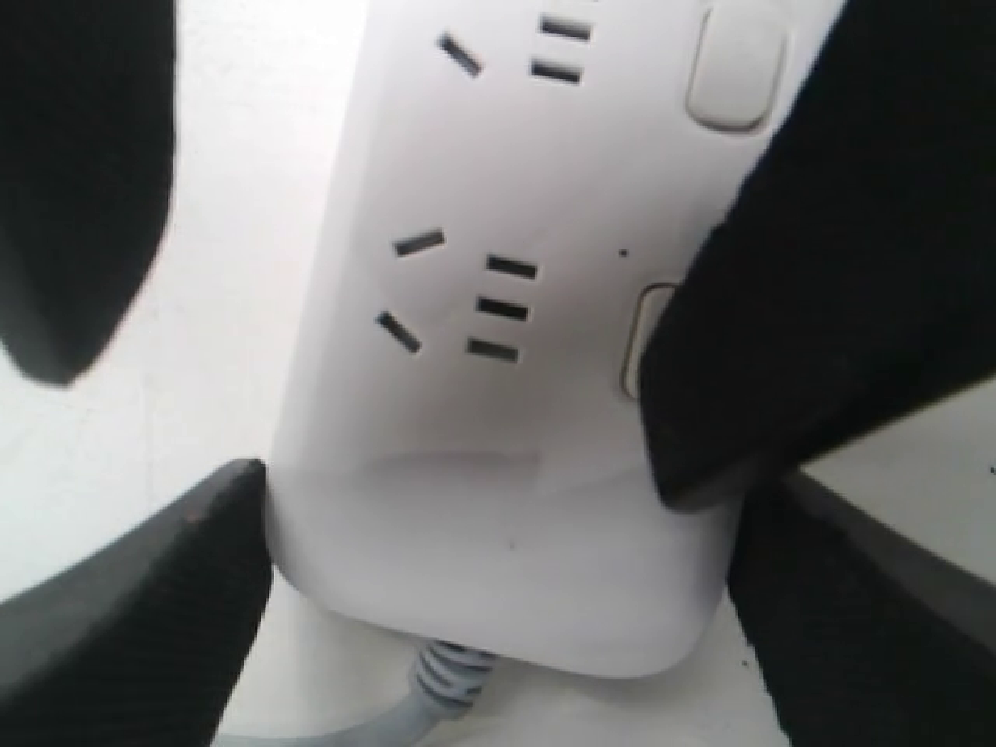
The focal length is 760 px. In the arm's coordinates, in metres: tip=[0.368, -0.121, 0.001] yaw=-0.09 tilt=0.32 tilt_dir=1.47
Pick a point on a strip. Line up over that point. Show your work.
Strip: at (467, 388)
Where the gripper would land: (505, 543)
Error right in the image ≈ -0.005 m
Error up in the image ≈ 0.025 m
Image right, in the arm's axes = (cos(yaw), sin(yaw)) = (cos(-0.09), sin(-0.09)) = (0.996, -0.090)
Image up, in the arm's axes = (-sin(yaw), cos(yaw)) = (0.090, 0.996)
Move = error right × image right + error up × image up = -0.005 × (0.996, -0.090) + 0.025 × (0.090, 0.996) = (-0.003, 0.025) m
Goal = tip + move = (0.368, -0.121) + (-0.003, 0.025) = (0.365, -0.096) m
Distance to move = √((-0.003)² + 0.025²) = 0.025 m
Lined up to begin with (within 0.02 m)? 0.025 ≥ 0.02, so no
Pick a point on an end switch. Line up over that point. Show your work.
End switch: at (640, 335)
Where the gripper would land: (505, 543)
Error right in the image ≈ 0.018 m
Error up in the image ≈ 0.033 m
Image right, in the arm's axes = (cos(yaw), sin(yaw)) = (cos(-0.09), sin(-0.09)) = (0.996, -0.090)
Image up, in the arm's axes = (-sin(yaw), cos(yaw)) = (0.090, 0.996)
Move = error right × image right + error up × image up = 0.018 × (0.996, -0.090) + 0.033 × (0.090, 0.996) = (0.021, 0.031) m
Goal = tip + move = (0.368, -0.121) + (0.021, 0.031) = (0.389, -0.090) m
Distance to move = √(0.021² + 0.031²) = 0.037 m
Lined up to begin with (within 0.02 m)? 0.037 ≥ 0.02, so no
